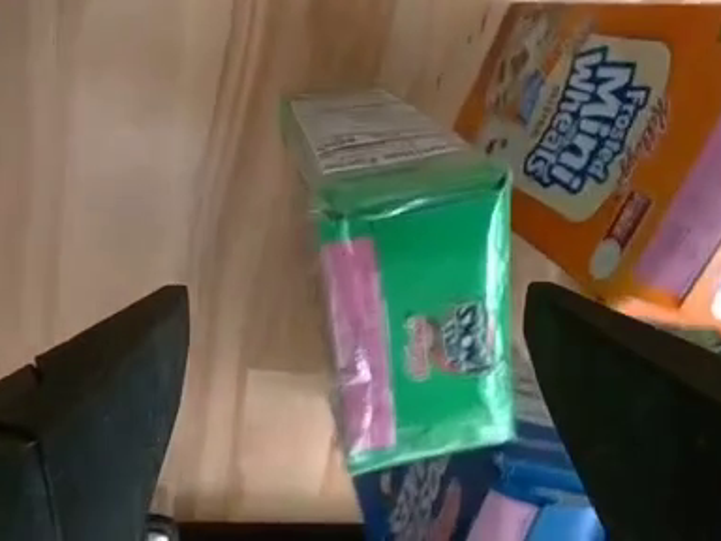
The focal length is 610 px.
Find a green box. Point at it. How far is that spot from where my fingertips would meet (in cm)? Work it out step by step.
Where the fingertips would meet: at (366, 308), depth ≈ 10.9 cm
Green box: at (417, 297), depth ≈ 12.4 cm
Forward = object depth − fingertip depth = 12.4 − 10.9 = 1.5 cm
Right of the fingertips ≈ 1.2 cm
Down from the fingertips ≈ 0.0 cm
Total distance = √(forward² + right² + down²) = √(1.5² + 1.2² + 0.0²) = 1.9 cm
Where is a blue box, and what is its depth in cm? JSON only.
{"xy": [483, 511], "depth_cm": 15.6}
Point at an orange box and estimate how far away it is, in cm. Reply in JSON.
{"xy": [688, 147], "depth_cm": 13.7}
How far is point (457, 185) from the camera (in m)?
0.12
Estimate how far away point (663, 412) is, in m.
0.07
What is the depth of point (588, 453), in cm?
8.6
